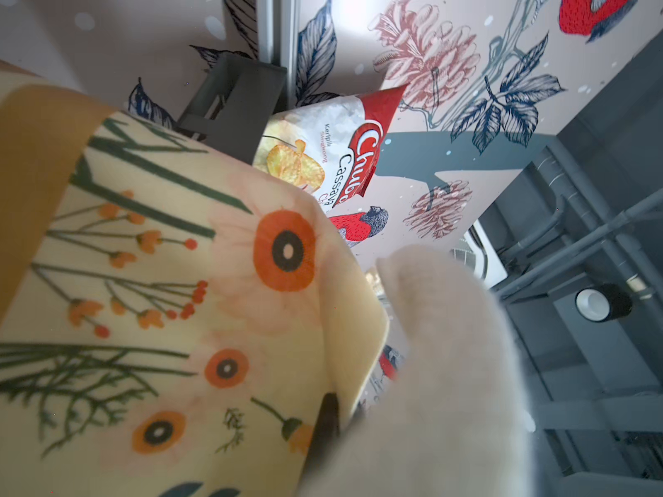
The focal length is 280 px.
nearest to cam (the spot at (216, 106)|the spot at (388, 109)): spot at (216, 106)
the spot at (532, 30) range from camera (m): 0.337
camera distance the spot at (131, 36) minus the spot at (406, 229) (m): -0.445
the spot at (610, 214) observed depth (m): 1.376
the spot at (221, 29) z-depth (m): 0.270
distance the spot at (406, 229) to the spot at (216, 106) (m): 0.561
